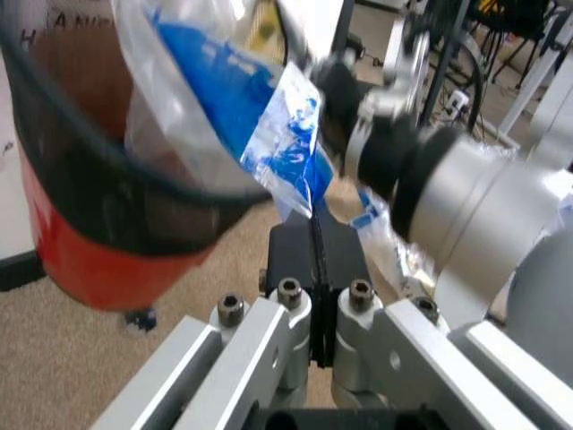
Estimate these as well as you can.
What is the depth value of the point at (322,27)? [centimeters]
65.6 centimeters
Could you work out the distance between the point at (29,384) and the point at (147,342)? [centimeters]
15.7 centimeters
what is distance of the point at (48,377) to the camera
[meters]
0.434 meters
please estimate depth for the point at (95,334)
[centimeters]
48.7 centimeters
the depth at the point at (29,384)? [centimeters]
42.2 centimeters
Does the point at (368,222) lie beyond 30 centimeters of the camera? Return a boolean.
true
